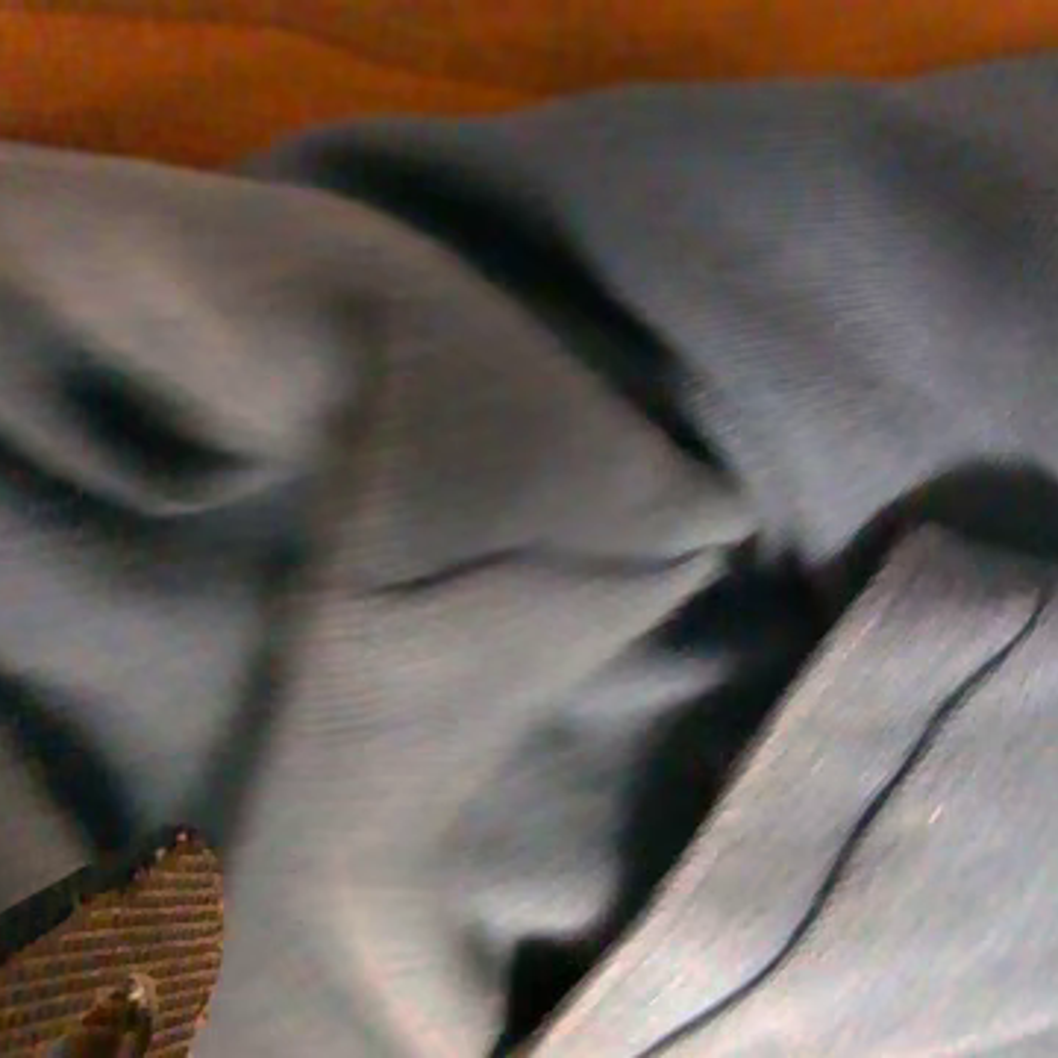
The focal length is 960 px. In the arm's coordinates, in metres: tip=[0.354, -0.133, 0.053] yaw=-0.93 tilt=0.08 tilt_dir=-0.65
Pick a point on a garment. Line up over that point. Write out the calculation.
Garment: pixel (650, 512)
Going straight down, the gripper lands at: (620, 584)
Error right in the image ≈ 0.005 m
Error up in the image ≈ 0.011 m
Image right, in the arm's axes = (cos(yaw), sin(yaw)) = (cos(-0.93), sin(-0.93)) = (0.598, -0.802)
Image up, in the arm's axes = (-sin(yaw), cos(yaw)) = (0.802, 0.598)
Move = error right × image right + error up × image up = 0.005 × (0.598, -0.802) + 0.011 × (0.802, 0.598) = (0.012, 0.003) m
New position = tip + move = (0.354, -0.133) + (0.012, 0.003) = (0.366, -0.130) m
Distance to move = √(0.012² + 0.003²) = 0.012 m
Lined up before moving (within 0.02 m)? 0.012 < 0.02, so yes
